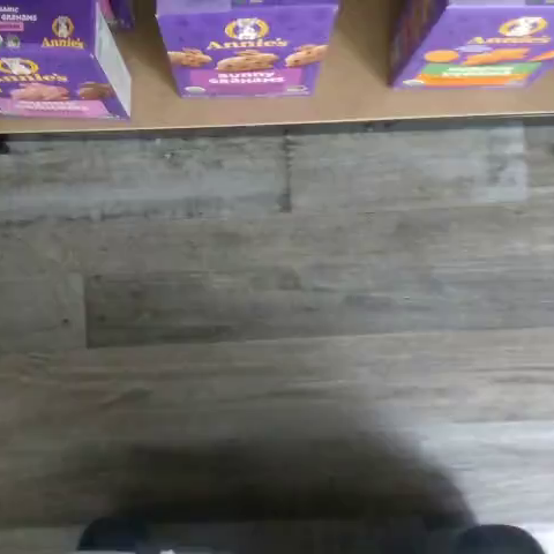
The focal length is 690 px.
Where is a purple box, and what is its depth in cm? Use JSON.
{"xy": [230, 46], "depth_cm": 59.4}
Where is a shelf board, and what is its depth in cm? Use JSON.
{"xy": [353, 92], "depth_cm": 72.7}
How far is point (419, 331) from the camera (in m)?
0.78
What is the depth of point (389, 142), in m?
0.79
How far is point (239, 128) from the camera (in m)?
0.80
